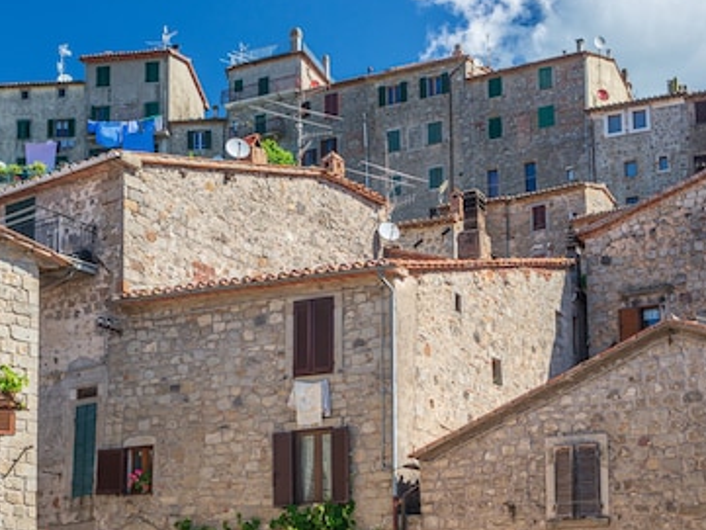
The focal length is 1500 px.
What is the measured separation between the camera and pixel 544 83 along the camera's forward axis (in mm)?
56569

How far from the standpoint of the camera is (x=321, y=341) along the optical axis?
27334 millimetres

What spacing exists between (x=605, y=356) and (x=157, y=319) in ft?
29.8

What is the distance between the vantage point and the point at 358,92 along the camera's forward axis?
60561 mm

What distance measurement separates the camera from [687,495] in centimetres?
2377

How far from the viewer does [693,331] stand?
24.2 m

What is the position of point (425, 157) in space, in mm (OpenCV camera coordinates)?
(2792, -4146, 58016)

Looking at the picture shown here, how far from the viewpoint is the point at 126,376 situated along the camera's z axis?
95.4 feet

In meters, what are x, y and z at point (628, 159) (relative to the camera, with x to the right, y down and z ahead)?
(9.95, -3.81, 54.14)

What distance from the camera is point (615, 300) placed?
107ft

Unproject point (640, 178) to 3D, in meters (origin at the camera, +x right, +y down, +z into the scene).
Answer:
(10.26, -3.07, 53.53)

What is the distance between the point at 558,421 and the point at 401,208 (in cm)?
3330

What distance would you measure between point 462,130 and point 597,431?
3390cm

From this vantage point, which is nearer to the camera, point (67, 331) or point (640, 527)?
point (640, 527)

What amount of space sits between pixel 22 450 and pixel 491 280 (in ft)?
36.0

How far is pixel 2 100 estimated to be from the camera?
2716 inches

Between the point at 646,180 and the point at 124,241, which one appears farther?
the point at 646,180

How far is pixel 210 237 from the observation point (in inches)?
1223

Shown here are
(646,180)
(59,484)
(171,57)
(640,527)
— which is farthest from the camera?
(171,57)

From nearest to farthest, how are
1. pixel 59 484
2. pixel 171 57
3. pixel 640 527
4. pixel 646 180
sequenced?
1. pixel 640 527
2. pixel 59 484
3. pixel 646 180
4. pixel 171 57

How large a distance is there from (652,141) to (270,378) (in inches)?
1161

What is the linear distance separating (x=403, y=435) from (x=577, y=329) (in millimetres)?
7598

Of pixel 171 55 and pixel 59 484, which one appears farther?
pixel 171 55
